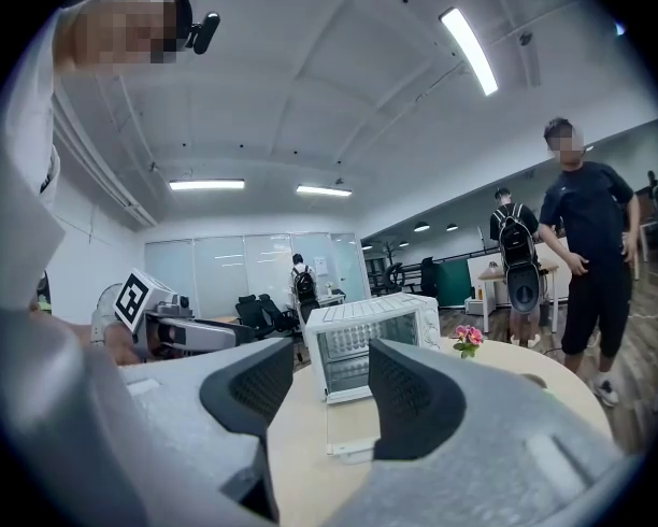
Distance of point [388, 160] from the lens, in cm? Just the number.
349.1
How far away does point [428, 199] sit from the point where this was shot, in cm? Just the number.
295.9
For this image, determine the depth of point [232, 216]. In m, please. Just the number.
3.577
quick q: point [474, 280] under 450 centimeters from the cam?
Yep.
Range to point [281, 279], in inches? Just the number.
150.1
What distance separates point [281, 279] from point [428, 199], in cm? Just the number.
375.5
